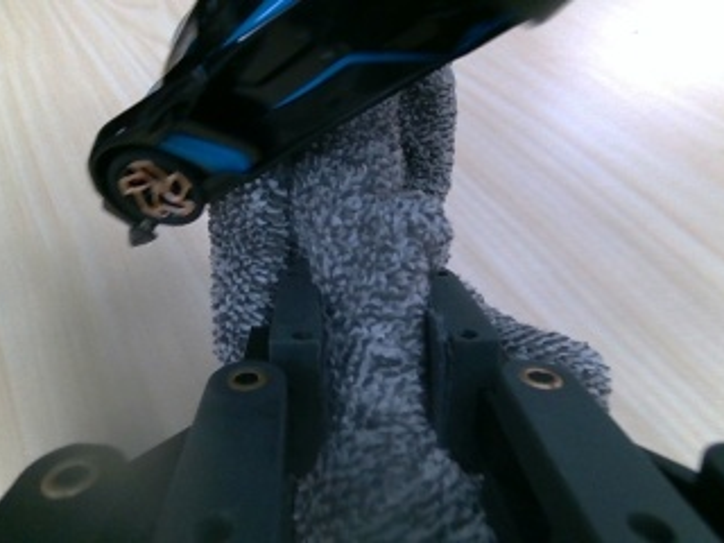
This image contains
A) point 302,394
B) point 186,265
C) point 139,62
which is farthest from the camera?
point 139,62

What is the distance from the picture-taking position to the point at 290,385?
74 mm

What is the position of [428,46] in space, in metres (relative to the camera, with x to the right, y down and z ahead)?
(0.011, -0.036, 0.080)

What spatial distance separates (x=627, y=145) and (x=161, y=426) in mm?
238

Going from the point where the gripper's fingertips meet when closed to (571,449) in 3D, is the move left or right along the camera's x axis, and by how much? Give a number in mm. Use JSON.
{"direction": "right", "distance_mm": 24}

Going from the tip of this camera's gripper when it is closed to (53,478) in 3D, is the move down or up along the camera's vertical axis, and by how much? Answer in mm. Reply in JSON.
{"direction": "down", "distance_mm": 17}

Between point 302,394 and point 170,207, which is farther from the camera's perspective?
point 170,207

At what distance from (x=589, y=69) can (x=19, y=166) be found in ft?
1.01

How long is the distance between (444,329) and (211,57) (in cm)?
6.2

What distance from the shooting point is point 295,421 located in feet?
0.24

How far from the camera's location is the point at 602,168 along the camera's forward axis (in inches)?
9.18

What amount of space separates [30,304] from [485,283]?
18.9 cm

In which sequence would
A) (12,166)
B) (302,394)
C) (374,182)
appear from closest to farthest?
(302,394) < (374,182) < (12,166)

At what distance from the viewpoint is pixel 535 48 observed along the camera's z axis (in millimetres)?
285

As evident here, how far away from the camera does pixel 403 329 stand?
85mm

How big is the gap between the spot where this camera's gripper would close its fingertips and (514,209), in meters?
0.13

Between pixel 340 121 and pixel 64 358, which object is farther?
pixel 64 358

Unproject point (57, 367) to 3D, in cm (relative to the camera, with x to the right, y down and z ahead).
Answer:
(-11.8, 3.7, 18.1)

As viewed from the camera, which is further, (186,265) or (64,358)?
(186,265)

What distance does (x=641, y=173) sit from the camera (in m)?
0.23

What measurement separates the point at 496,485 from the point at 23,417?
0.18 meters

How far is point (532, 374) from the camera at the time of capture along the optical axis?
0.07 m

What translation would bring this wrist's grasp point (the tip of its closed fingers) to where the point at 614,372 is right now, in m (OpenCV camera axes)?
(0.088, 0.029, 0.066)

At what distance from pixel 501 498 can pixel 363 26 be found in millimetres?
73

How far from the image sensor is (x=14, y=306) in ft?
0.64

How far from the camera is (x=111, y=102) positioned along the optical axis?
0.889 ft

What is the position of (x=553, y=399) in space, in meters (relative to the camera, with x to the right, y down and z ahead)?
(0.025, 0.017, 0.067)
